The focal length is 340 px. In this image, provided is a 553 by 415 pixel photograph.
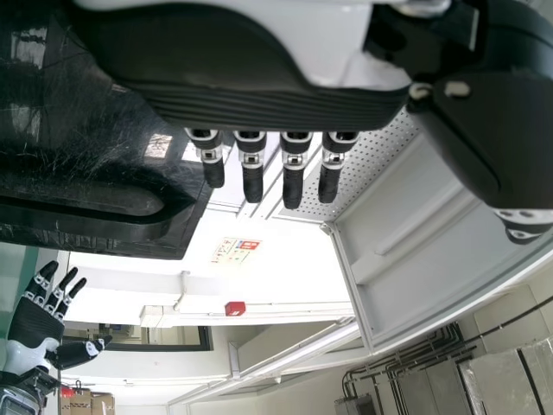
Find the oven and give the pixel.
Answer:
(85, 156)

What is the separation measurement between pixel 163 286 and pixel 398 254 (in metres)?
0.800

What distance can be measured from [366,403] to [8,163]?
3.464m

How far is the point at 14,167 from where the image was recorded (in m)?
0.204

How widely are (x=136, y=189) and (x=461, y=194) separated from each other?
619 mm

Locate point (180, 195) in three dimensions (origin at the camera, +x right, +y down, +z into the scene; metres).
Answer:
(-0.084, -0.002, 0.268)

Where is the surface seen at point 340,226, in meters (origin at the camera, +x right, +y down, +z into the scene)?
(0.175, 0.089, 1.026)

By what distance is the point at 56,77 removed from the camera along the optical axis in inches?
6.45

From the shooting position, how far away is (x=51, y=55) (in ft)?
0.504

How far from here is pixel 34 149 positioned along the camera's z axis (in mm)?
198

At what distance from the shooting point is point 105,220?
8.75 inches

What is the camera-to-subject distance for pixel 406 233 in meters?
0.769

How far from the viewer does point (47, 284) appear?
1.168 ft

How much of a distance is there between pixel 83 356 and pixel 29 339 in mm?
75

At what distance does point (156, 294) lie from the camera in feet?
3.607
